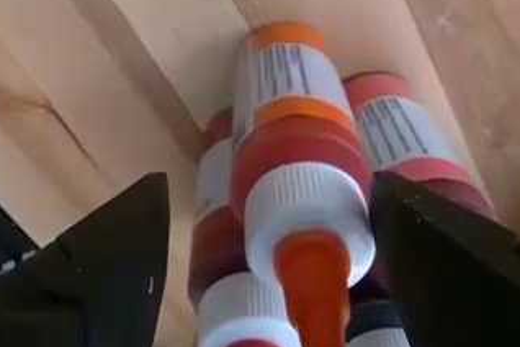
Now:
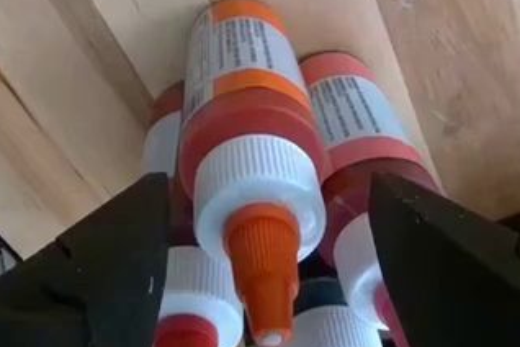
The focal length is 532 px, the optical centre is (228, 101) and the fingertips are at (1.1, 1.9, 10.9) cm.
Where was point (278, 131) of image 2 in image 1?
[323, 158]
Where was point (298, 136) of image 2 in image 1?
[343, 162]
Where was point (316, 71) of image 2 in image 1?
[360, 93]
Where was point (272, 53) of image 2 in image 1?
[310, 79]
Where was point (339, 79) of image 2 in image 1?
[382, 100]
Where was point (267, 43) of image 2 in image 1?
[304, 69]
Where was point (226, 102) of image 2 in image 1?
[269, 131]
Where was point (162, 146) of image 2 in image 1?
[215, 176]
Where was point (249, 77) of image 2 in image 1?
[289, 105]
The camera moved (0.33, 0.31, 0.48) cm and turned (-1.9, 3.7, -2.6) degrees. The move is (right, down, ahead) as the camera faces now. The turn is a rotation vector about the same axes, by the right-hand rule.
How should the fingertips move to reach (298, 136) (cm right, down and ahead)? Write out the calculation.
Match in image 1: (343, 162)
Lens distortion: small
With the camera's turn undone = (343, 162) rotated by (1.9, -3.7, 2.6) degrees = (305, 148)
Shift in y = 148 − 136 = 12 px
Pixels from centre = 148 − 101 = 47 px
Depth = (focal length × move down − pixels from centre × move ahead) / shift = (532 × 0.31 − 47 × 0.48) / 12 = (164.92 − 22.56) / 12 = 142.36 / 12 = 11.9 cm
Right of the camera = (x − centre x) × depth / focal length = (298 − 228) × 11.9 / 532 = 1.6 cm
Down from the camera = (y − centre y) × depth / focal length = (136 − 101) × 11.9 / 532 = 0.8 cm
From the fingertips = (right, down, depth) − fingertips = (1.6, 0.8, 11.9) − (1.1, 1.9, 10.9) = (0.5, -1.1, 1.0) cm
Would the fingertips close on that exact spot? maybe
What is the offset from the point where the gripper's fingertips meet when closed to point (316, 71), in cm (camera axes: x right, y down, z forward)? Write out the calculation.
Match in image 1: (360, 93)
Lens distortion: small
With the camera's turn undone = (360, 93) rotated by (1.9, -3.7, 2.6) degrees = (325, 81)
Shift in y = 81 − 71 = 10 px
Pixels from centre = 81 − 101 = -20 px
Depth = (focal length × move down − pixels from centre × move ahead) / shift = (532 × 0.31 − (-20) × 0.48) / 10 = (164.92 − (-9.6)) / 10 = 174.52 / 10 = 17.5 cm
Right of the camera = (x − centre x) × depth / focal length = (316 − 228) × 17.5 / 532 = 2.9 cm
Down from the camera = (y − centre y) × depth / focal length = (71 − 101) × 17.5 / 532 = -1.0 cm
From the fingertips = (right, down, depth) − fingertips = (2.9, -1.0, 17.5) − (1.1, 1.9, 10.9) = (1.8, -2.9, 6.6) cm
Would the fingertips close on that exact spot? no
